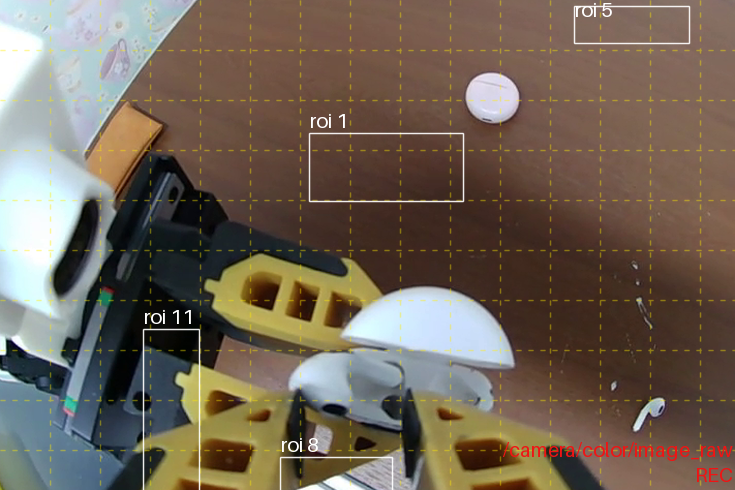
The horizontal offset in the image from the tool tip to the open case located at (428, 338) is 0.6 inches right.
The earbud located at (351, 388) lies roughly 0.5 inches from the fingertips.
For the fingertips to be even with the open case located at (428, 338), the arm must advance 0.7 inches.
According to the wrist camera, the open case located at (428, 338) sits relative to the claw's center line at 0.2 inches up.
